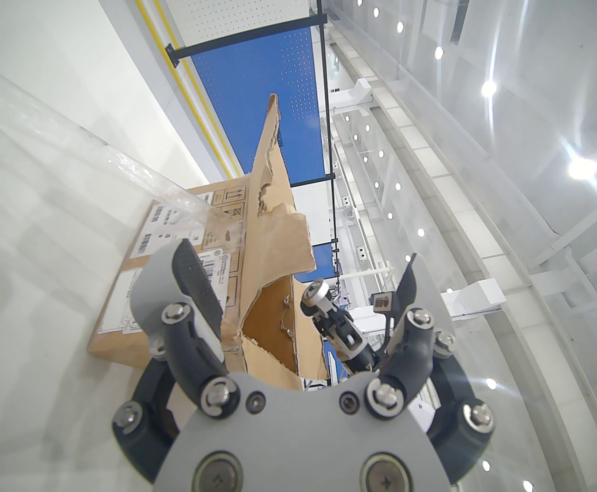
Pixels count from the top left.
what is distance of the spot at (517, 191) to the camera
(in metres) about 4.28m
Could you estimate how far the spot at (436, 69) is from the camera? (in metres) about 5.73m
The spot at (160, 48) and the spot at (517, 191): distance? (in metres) about 6.05m
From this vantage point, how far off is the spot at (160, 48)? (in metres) about 1.45m
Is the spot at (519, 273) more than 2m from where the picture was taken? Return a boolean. true
